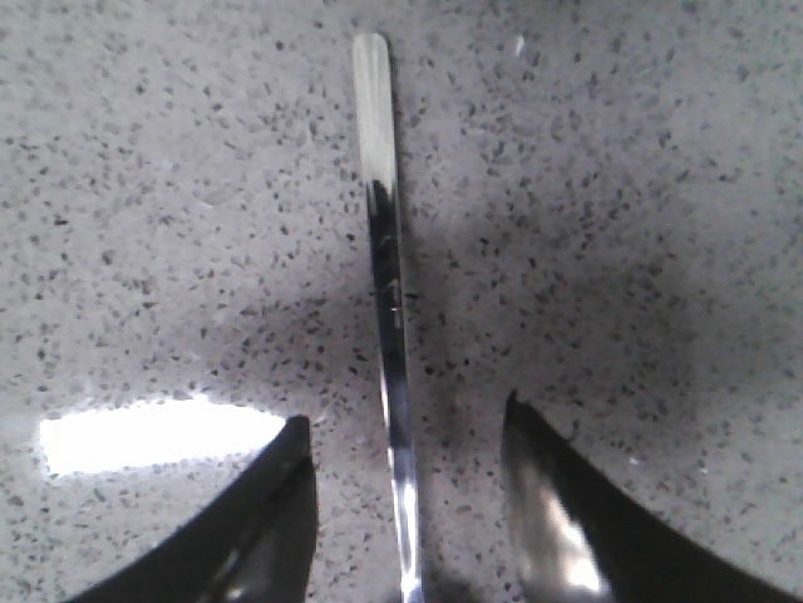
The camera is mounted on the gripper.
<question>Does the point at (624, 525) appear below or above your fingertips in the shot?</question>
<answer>The point at (624, 525) appears below the fingertips in the shot.</answer>
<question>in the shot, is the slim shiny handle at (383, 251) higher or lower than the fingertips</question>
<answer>In the shot, the slim shiny handle at (383, 251) appears higher than the fingertips.</answer>
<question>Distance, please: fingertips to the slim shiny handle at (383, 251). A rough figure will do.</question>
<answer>Around 0.05 m, I'd say.</answer>
